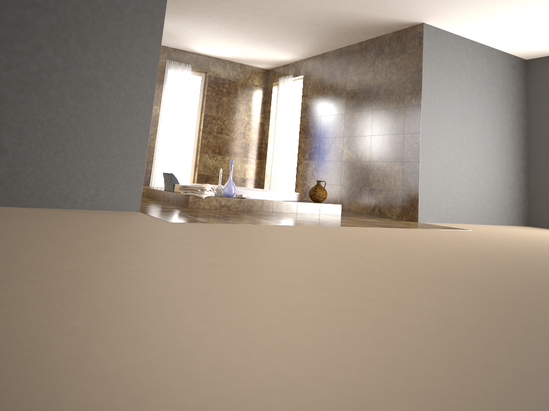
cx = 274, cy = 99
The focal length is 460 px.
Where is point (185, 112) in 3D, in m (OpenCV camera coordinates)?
(-1.57, 0.24, 8.14)

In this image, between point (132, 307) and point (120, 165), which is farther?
point (120, 165)

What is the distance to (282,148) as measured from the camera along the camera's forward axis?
27.0 feet

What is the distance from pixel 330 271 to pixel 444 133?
451cm

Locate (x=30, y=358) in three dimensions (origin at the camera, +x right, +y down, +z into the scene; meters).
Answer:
(-0.43, 0.46, 0.81)

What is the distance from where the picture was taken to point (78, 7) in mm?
3723

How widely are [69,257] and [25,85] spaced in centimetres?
217

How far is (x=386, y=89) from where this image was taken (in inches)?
249

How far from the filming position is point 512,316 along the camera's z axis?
139 cm

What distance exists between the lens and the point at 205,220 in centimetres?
356

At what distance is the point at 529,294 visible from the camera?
5.74ft

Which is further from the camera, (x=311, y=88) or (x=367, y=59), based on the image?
(x=311, y=88)

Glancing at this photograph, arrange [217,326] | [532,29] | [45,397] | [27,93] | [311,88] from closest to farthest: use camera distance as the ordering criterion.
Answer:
[45,397] → [217,326] → [27,93] → [532,29] → [311,88]

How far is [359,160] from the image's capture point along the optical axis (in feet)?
21.5

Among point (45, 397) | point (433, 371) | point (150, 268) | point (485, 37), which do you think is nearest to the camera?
point (45, 397)

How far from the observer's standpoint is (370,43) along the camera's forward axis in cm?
675

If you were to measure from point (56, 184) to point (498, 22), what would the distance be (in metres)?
5.20

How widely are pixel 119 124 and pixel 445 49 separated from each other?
4.32 meters

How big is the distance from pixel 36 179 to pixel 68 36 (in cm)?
112

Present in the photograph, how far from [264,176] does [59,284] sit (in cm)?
742

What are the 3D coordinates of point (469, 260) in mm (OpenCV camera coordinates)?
(1080, 893, 2562)

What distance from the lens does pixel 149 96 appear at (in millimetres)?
3953

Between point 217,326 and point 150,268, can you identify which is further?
point 150,268
